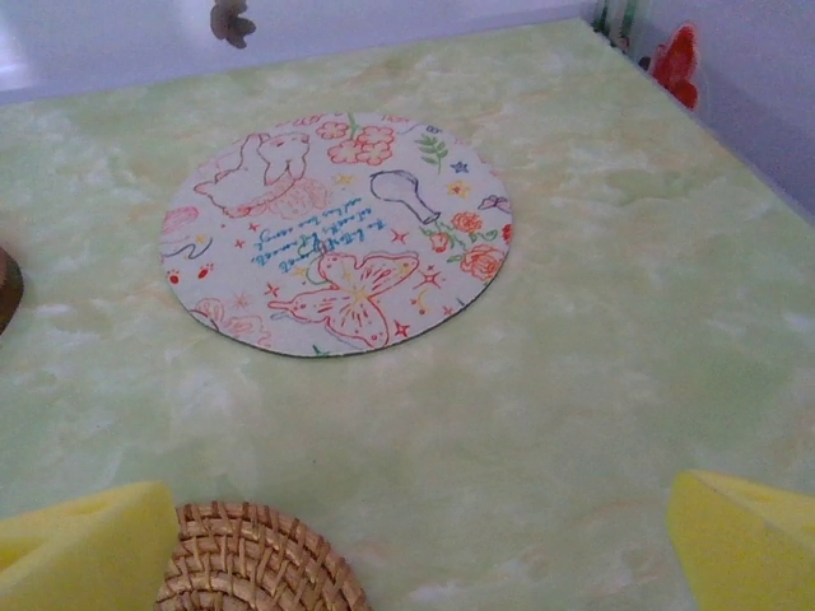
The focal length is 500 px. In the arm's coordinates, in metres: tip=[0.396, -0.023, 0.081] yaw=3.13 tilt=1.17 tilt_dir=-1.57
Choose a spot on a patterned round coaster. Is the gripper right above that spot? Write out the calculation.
Patterned round coaster: at (338, 229)
Spot straight below the gripper: (433, 587)
Offset right in the picture ≈ -0.040 m
Offset up in the picture ≈ 0.155 m
Picture right, in the arm's axes = (cos(yaw), sin(yaw)) = (cos(3.13), sin(3.13)) = (-1.000, 0.012)
Picture up, in the arm's axes = (-sin(yaw), cos(yaw)) = (-0.012, -1.000)
Move = offset right * picture right + offset up * picture up = -0.040 * (-1.000, 0.012) + 0.155 * (-0.012, -1.000) = (0.038, -0.155) m
Goal = tip + move = (0.396, -0.023) + (0.038, -0.155) = (0.434, -0.178) m
Length of the move = sqrt(0.038^2 + (-0.155)^2) = 0.160 m
Lined up (within 0.02 m)? 0.160 >= 0.02, so no
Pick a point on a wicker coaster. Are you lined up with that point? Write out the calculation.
Wicker coaster: at (255, 560)
Spot straight below the gripper: (433, 587)
Offset right in the picture ≈ -0.053 m
Offset up in the picture ≈ 0.007 m
Picture right, in the arm's axes = (cos(yaw), sin(yaw)) = (cos(3.13), sin(3.13)) = (-1.000, 0.012)
Picture up, in the arm's axes = (-sin(yaw), cos(yaw)) = (-0.012, -1.000)
Move = offset right * picture right + offset up * picture up = -0.053 * (-1.000, 0.012) + 0.007 * (-0.012, -1.000) = (0.053, -0.008) m
Goal = tip + move = (0.396, -0.023) + (0.053, -0.008) = (0.449, -0.031) m
Length of the move = sqrt(0.053^2 + (-0.008)^2) = 0.054 m
Lined up (within 0.02 m)? 0.054 >= 0.02, so no
